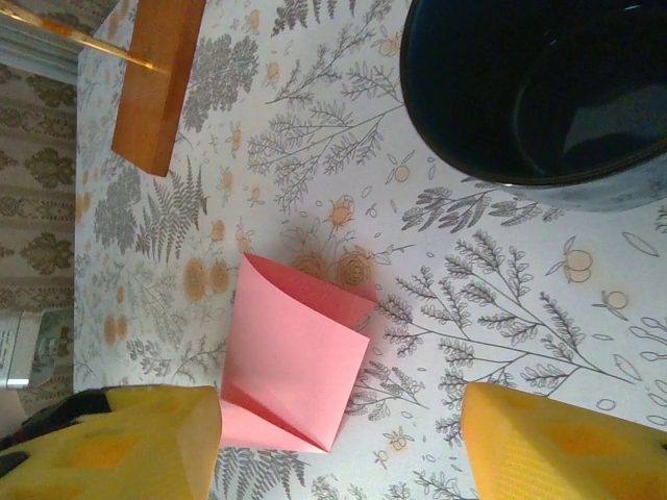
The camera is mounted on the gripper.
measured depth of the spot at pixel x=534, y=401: 8 cm
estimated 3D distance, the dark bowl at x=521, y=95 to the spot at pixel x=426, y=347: 13 cm
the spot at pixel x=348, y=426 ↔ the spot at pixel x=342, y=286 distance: 8 cm
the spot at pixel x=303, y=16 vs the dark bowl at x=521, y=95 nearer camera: The dark bowl at x=521, y=95
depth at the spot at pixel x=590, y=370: 16 cm
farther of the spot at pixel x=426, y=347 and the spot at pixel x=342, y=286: The spot at pixel x=342, y=286
